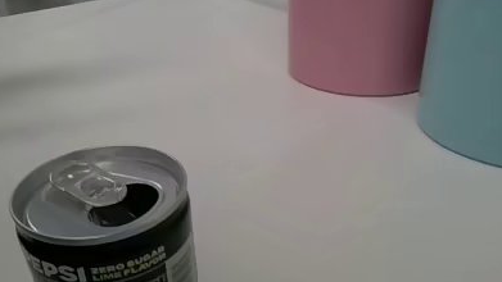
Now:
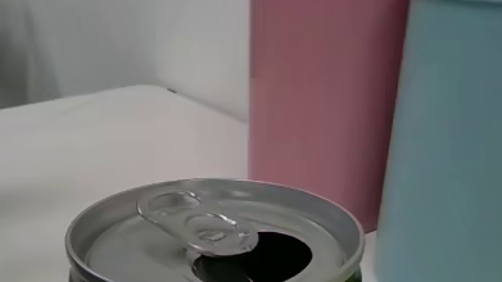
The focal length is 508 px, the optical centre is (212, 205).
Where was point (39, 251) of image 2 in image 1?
[79, 110]
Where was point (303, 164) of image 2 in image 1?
[343, 15]
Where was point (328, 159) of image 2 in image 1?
[369, 7]
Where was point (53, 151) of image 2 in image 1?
[93, 38]
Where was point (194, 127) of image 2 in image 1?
[234, 17]
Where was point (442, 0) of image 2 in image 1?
out of view
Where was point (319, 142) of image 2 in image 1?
out of view
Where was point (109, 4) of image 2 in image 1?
out of view
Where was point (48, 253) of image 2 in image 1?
[87, 111]
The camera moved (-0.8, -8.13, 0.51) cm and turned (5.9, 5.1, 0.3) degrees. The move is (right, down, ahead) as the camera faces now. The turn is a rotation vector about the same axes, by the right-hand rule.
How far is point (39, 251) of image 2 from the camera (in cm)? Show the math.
Same point in image 1: (79, 110)
Lens distortion: small
With the camera's turn undone = (79, 110) rotated by (-5.9, -5.1, -0.3) degrees = (31, 162)
Shift in y = 162 − 251 = -89 px
Pixels from centre = 162 − 205 = -43 px
Depth = (focal length × move down − pixels from centre × move ahead) / shift = (508 × (-8.13) − (-43) × 0.51) / (-89) = (-4130.04 − (-21.93)) / (-89) = -4108.11 / (-89) = 46.2 cm
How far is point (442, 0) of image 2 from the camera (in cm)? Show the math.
Same point in image 1: out of view, so can't triangulate
Estimated depth ≈ 28.8 cm
